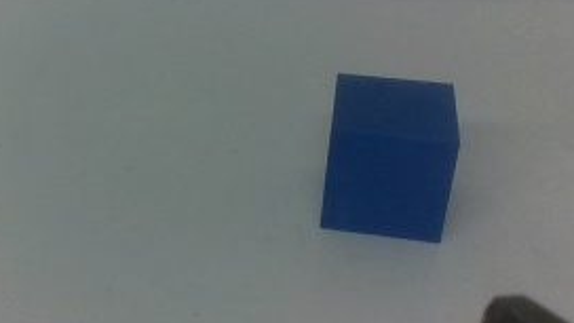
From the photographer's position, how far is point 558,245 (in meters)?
0.421

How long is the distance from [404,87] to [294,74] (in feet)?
0.399

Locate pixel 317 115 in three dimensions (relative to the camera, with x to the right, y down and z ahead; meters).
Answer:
(0.016, -0.024, 0.498)

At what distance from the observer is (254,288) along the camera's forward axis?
1.256 ft

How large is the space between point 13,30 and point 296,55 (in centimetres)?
17.0

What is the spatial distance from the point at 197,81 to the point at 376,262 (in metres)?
0.168

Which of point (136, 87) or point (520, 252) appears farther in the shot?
point (136, 87)

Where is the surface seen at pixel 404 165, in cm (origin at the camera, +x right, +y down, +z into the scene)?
(4.6, 0.2, 39.5)

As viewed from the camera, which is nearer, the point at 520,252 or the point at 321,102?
the point at 520,252

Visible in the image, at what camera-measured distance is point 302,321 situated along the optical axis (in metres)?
0.369

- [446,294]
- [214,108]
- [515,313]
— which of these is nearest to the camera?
[515,313]

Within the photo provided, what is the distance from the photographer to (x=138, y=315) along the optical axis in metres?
0.364

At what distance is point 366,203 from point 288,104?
0.373 ft

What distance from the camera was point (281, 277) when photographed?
390 millimetres

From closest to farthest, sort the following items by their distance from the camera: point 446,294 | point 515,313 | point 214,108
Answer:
point 515,313 → point 446,294 → point 214,108

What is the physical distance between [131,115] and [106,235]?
0.328ft

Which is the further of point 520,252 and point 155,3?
point 155,3

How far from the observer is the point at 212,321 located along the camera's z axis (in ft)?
1.197

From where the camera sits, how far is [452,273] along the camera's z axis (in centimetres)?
40.2

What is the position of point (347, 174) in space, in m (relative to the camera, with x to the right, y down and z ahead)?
(0.024, 0.005, 0.400)

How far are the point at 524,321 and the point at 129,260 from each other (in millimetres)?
294

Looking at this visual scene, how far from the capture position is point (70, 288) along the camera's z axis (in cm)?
37.3

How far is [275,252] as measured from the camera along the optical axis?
402 mm
